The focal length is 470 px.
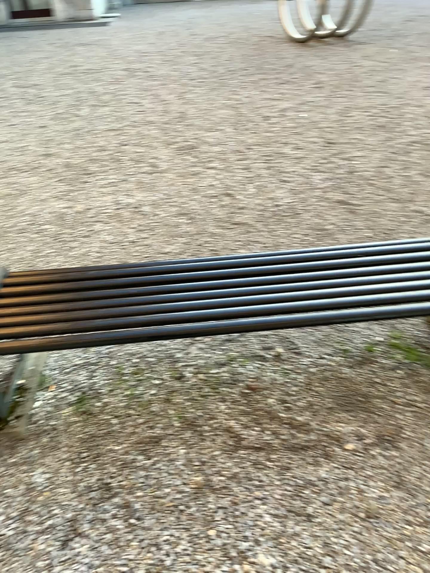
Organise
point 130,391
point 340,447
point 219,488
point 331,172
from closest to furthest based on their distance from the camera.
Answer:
point 219,488
point 340,447
point 130,391
point 331,172

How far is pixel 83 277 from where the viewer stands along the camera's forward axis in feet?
6.47

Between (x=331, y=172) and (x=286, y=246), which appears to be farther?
(x=331, y=172)

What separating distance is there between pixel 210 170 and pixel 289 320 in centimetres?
276

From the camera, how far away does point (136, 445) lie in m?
1.82

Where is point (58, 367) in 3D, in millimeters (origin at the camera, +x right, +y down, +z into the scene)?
(-711, 396, 2162)

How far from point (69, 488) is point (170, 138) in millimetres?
3950

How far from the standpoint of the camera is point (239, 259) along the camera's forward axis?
2.10 meters

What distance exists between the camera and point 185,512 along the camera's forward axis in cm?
159

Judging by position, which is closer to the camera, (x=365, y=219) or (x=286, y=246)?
(x=286, y=246)

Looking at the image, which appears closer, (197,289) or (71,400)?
(197,289)

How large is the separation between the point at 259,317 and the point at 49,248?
6.39 ft

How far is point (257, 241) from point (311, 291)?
52.5 inches

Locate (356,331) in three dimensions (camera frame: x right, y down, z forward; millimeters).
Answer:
(708, 254, 2359)

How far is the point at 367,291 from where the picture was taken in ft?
5.85

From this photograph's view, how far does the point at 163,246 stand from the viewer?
3.12 m

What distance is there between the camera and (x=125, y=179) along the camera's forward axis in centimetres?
411

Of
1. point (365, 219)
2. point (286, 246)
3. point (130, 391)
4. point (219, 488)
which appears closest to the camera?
point (219, 488)

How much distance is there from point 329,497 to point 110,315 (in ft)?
3.26

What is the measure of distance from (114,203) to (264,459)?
8.25 ft

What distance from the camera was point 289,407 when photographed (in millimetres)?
1946

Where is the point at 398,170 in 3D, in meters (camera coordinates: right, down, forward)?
(1.58, -0.94, 4.05)

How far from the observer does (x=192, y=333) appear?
165cm
